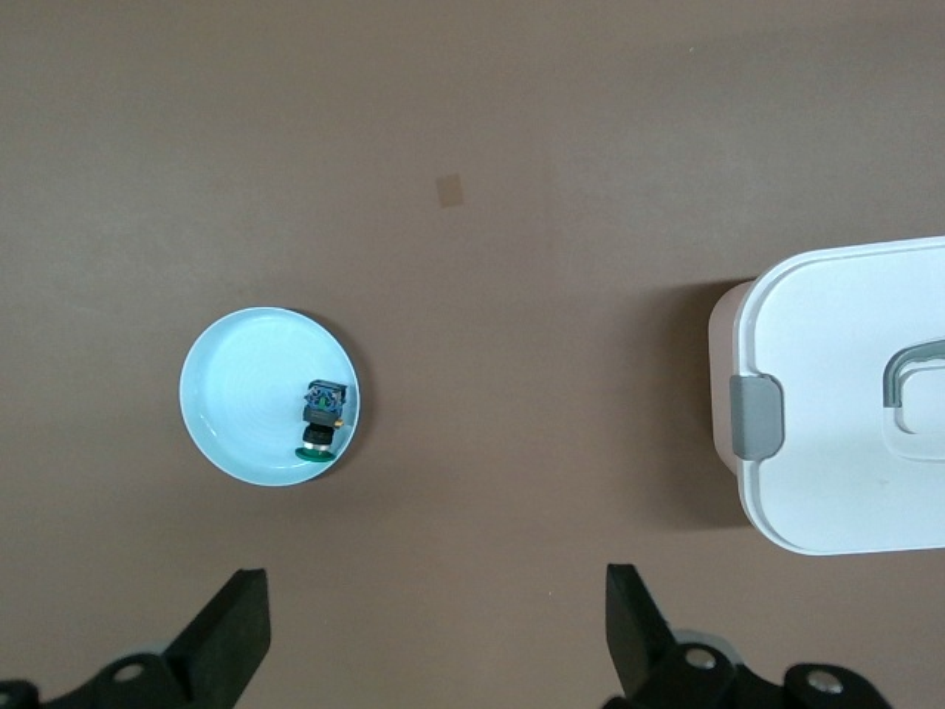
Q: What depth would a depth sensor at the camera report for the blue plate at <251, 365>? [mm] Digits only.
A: 589
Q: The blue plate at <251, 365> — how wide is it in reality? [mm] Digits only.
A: 181
